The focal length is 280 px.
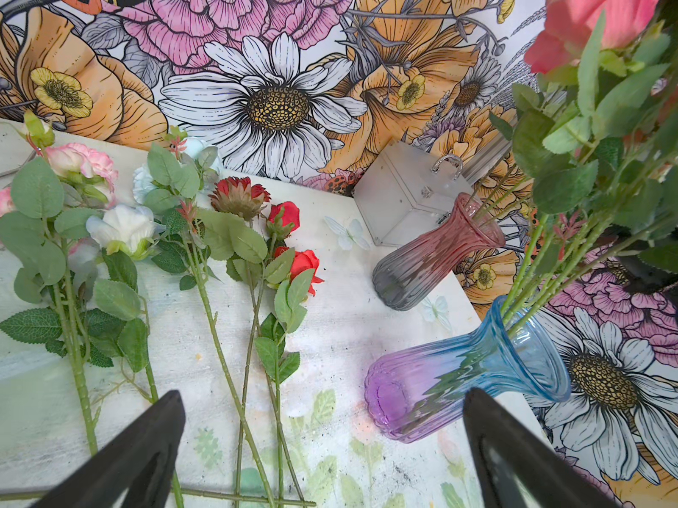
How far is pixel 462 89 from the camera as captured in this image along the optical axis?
581 millimetres

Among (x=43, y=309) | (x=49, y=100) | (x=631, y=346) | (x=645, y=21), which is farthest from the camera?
(x=631, y=346)

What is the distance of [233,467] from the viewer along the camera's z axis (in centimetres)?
28.4

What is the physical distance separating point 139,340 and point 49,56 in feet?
1.095

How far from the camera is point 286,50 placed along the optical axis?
0.406 metres

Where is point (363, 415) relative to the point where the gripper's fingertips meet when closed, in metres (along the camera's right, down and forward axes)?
(0.037, 0.158, 0.301)

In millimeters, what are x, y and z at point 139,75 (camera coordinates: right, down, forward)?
(-266, -224, 364)

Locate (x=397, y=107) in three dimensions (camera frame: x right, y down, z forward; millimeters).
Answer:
(115, -272, 561)

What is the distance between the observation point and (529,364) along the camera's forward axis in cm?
31.4

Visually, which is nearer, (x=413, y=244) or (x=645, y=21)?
(x=645, y=21)

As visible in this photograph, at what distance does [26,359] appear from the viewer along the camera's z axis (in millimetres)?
240

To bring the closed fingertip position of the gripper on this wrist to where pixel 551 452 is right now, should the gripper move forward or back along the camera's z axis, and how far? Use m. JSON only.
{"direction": "back", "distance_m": 0.026}

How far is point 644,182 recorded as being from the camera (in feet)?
0.748

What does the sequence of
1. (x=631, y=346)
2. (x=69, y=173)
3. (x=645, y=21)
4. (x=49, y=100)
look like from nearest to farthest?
(x=645, y=21)
(x=69, y=173)
(x=49, y=100)
(x=631, y=346)

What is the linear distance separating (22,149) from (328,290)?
0.433 meters

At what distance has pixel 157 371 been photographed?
29.0cm

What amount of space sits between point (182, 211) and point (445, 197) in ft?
1.581

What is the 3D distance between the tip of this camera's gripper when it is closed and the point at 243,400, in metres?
0.257

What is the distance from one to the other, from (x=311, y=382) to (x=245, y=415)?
0.093 m

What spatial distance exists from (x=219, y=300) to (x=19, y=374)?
0.596 ft

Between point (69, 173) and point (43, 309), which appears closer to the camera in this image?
point (43, 309)

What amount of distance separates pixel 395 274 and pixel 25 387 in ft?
1.567

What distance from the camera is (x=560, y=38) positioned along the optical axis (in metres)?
0.218

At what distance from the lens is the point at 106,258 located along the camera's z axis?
0.983 feet

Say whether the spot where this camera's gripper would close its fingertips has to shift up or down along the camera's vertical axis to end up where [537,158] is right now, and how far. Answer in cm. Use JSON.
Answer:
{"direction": "up", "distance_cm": 12.5}

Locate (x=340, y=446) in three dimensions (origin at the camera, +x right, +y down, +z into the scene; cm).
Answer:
(0.1, 22.0, 35.6)

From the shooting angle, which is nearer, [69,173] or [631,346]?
[69,173]
